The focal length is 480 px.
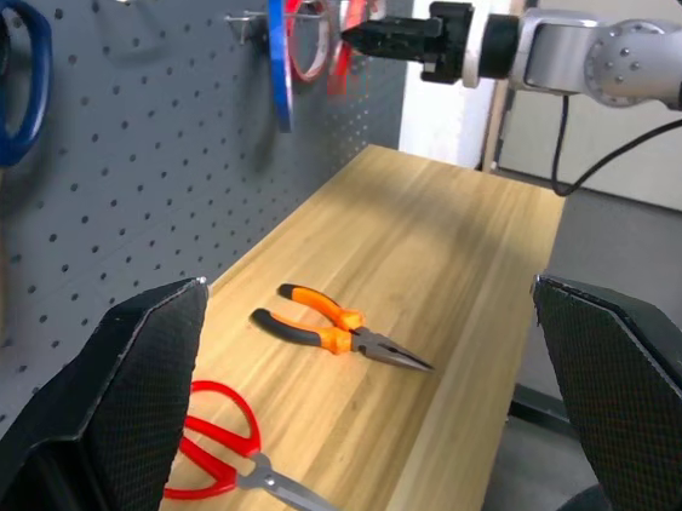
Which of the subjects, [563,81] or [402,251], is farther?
[402,251]

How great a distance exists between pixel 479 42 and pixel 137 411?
394mm

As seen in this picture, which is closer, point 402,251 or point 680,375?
point 680,375

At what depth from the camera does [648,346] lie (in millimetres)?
71

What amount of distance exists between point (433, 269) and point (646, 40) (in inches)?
10.33

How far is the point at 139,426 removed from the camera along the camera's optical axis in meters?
0.069

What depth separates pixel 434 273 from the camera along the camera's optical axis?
0.494 m

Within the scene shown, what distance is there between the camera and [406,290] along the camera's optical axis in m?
0.472

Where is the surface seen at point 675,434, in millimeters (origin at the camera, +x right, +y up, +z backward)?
(44, -24, -64)

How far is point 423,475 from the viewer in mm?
323

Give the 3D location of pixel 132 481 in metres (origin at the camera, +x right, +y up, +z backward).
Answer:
(-0.030, -0.032, -0.066)

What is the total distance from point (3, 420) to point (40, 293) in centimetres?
8.7

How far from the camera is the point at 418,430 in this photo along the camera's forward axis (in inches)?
13.75

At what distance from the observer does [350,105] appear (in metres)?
0.625

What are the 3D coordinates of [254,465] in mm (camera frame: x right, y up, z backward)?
(-59, -143, -321)

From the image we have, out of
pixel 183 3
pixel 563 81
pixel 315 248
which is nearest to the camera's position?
pixel 183 3

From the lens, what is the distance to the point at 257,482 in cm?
31.0

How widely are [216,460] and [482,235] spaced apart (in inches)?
14.89

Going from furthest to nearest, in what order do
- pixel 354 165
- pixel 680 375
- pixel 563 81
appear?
pixel 354 165, pixel 563 81, pixel 680 375

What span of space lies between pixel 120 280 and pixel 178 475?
5.70 inches

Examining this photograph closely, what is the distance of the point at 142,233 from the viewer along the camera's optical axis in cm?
35.3

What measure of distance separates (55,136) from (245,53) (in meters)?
0.183

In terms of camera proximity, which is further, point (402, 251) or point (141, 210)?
point (402, 251)
